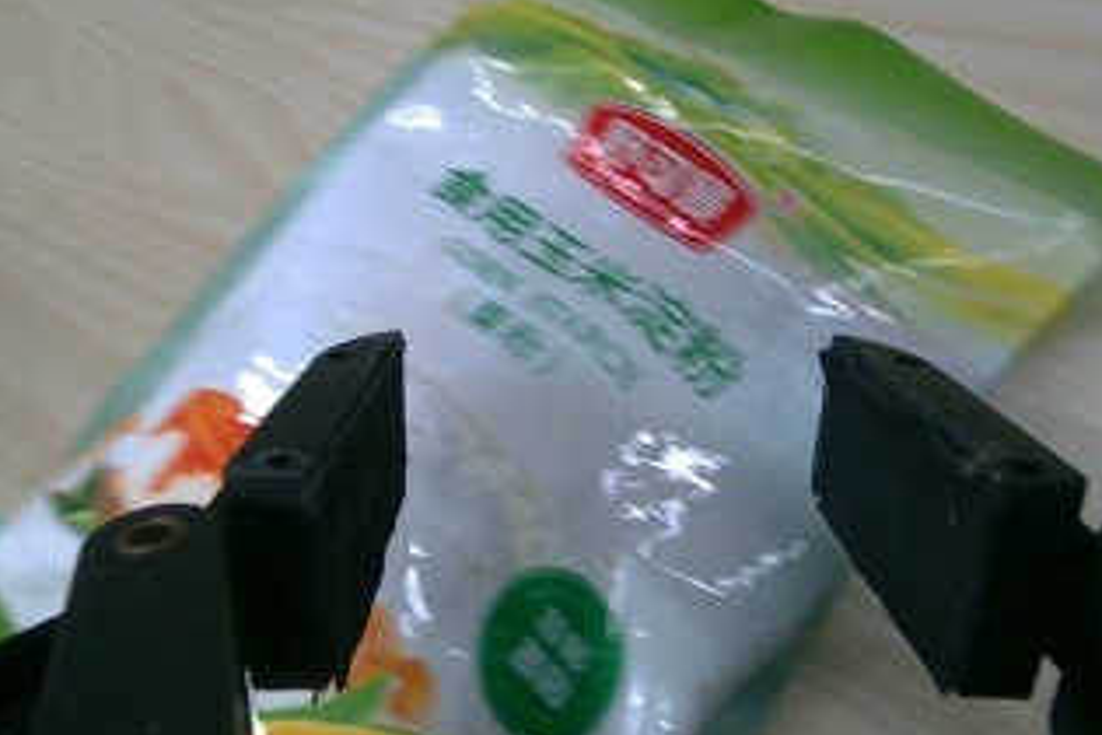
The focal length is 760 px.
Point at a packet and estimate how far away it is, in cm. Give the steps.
Position in the image: (666, 180)
Opposite edges: (326, 152), (790, 652)
Apparent size = √((790 − 326)² + (652 − 152)²) = 682 px
Real size ≈ 13.3 cm
Distance from the camera = focal length × real size ÷ apparent size = 760 × 13.3 ÷ 682 = 14.8 cm
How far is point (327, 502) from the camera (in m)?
0.068
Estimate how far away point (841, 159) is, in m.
0.147
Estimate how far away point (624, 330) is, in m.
0.139
